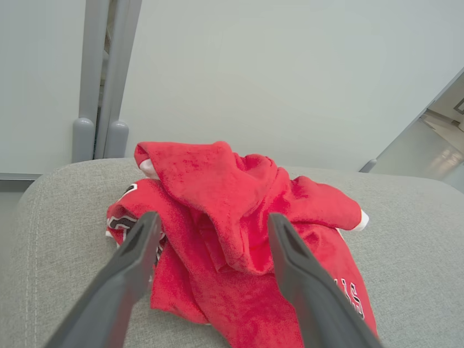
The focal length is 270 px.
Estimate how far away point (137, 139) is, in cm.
62.2
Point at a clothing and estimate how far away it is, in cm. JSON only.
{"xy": [225, 182], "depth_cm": 17.5}
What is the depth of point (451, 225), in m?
0.528
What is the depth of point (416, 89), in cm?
80.1
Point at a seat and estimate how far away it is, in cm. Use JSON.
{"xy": [446, 264], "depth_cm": 40.7}
